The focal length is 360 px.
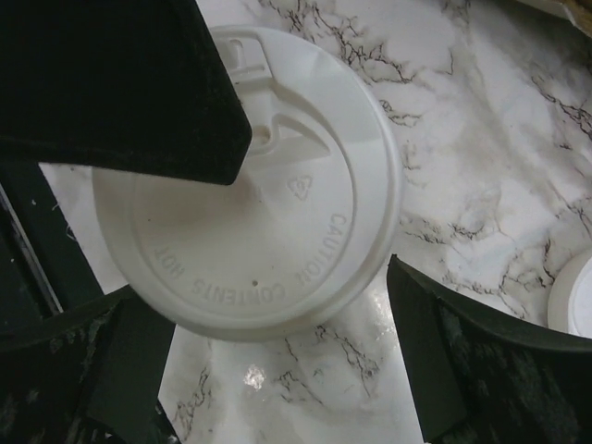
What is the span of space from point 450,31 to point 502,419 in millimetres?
234

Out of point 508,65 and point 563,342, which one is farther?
point 508,65

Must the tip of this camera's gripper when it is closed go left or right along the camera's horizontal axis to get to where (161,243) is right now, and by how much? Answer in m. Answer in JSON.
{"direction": "left", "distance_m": 0.028}

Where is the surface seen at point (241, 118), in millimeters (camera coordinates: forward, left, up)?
(67, 10, 19)

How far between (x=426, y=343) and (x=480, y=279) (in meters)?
0.128

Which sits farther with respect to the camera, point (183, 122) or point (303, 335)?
point (303, 335)

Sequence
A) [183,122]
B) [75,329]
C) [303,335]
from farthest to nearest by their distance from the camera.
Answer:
[303,335], [75,329], [183,122]

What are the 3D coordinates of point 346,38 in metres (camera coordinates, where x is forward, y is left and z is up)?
(0.228, -0.030, 0.117)

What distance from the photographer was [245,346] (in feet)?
0.685

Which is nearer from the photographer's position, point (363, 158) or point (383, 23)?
point (363, 158)

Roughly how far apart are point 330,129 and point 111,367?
0.272 ft

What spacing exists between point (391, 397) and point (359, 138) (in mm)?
172

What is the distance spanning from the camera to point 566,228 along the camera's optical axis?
21.7cm

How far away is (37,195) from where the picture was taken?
219 millimetres

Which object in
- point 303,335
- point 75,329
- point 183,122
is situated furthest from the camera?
point 303,335

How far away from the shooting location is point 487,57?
227 millimetres

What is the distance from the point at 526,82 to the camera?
0.226m

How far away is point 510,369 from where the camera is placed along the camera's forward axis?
0.064m

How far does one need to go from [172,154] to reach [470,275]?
0.658 ft

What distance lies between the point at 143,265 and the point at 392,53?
8.10 inches

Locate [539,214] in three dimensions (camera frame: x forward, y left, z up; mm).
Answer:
(218, -146, 6)

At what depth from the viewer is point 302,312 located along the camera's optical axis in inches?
3.45

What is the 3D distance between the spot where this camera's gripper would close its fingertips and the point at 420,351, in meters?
0.061

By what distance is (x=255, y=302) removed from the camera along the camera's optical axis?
0.086 metres

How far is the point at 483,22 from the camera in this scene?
0.753ft

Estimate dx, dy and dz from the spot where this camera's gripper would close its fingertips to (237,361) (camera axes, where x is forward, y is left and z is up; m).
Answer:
(0.059, 0.029, -0.059)

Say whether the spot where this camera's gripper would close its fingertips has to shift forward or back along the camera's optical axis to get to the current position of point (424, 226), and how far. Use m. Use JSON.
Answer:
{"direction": "forward", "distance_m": 0.067}
